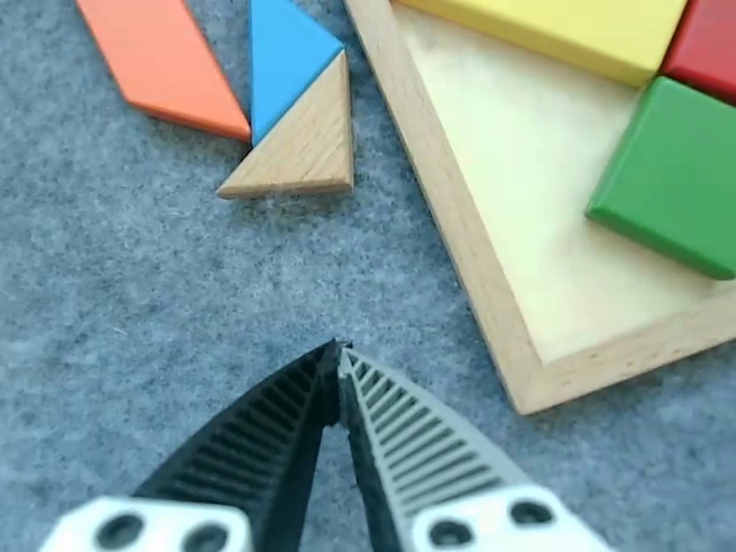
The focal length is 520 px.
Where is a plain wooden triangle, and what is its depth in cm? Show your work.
Position in the image: (305, 154)
Edge pixels: (278, 120), (352, 186)
Span in the image = sqrt((352 - 278)**2 + (186 - 120)**2) = 99 px
Physical span ~ 2.5 cm
Distance from the camera = focal length * physical span / span in the image = 520 * 2.5 / 99 = 13.1 cm
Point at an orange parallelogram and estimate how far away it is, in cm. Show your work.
Position in the image: (165, 68)
Edge pixels: (121, 91), (208, 46)
Span in the image = sqrt((208 - 121)**2 + (91 - 46)**2) = 98 px
Physical span ~ 2.5 cm
Distance from the camera = focal length * physical span / span in the image = 520 * 2.5 / 98 = 13.3 cm
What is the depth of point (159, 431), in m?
0.14
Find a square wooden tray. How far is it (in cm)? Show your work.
Position in the image: (510, 131)
Edge pixels: (433, 213), (620, 135)
Span in the image = sqrt((620 - 433)**2 + (213 - 135)**2) = 203 px
Physical span ~ 5.0 cm
Distance from the camera = focal length * physical span / span in the image = 520 * 5.0 / 203 = 12.8 cm
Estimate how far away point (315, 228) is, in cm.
13.5
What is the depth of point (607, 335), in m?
0.12
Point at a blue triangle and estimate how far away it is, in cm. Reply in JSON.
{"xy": [292, 48], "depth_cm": 13.0}
